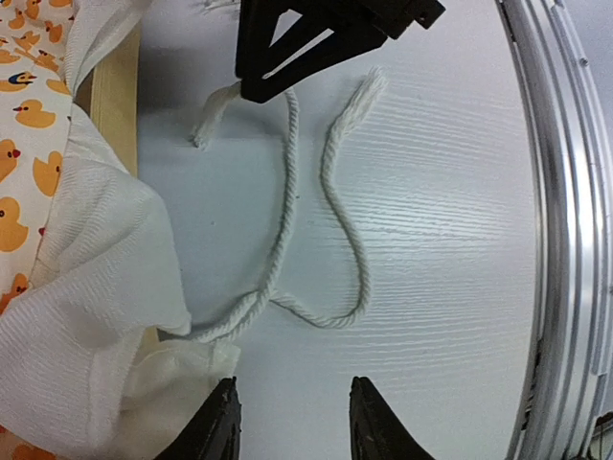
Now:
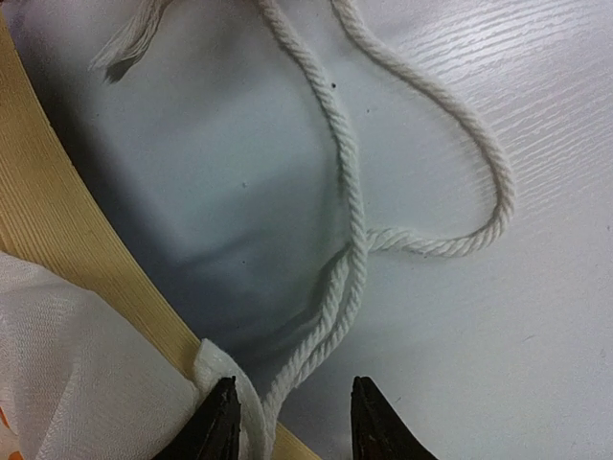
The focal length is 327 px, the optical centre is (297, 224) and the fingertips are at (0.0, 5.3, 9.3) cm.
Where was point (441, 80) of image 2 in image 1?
[355, 225]
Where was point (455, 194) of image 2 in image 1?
[334, 290]
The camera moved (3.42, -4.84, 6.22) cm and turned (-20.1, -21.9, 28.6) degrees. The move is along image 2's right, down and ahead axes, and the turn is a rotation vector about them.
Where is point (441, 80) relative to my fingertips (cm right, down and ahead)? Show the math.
In image 1: (355, 225)
Lens distortion: too large to triangulate
Depth ≈ 10.9 cm
Right of the camera ≈ 5.5 cm
Down from the camera ≈ -5.5 cm
Offset = (right, down, depth) - fingertips = (5.5, -5.5, 10.9) - (0.0, 5.3, 9.3) = (5.5, -10.8, 1.6) cm
Between the fingers? no
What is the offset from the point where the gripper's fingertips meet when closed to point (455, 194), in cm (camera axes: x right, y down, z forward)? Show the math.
In image 1: (334, 290)
Lens distortion: noticeable, but triangulation still works here
Corrected for the turn = (334, 290) rotated by (20.1, 21.9, -28.6) degrees = (471, 114)
Shift in y = 114 - 194 = -80 px
Pixels from centre = 114 - 224 = -110 px
Depth = (focal length × move down - pixels from centre × move ahead) / shift = (327 × (-4.84) - (-110) × 6.22) / (-80) = (-1582.68 - (-684.2)) / (-80) = -898.48 / (-80) = 11.2 cm
Right of the camera ≈ 5.9 cm
Down from the camera ≈ -1.1 cm
Offset = (right, down, depth) - fingertips = (5.9, -1.1, 11.2) - (0.0, 5.3, 9.3) = (5.9, -6.4, 1.9) cm
Between the fingers? no
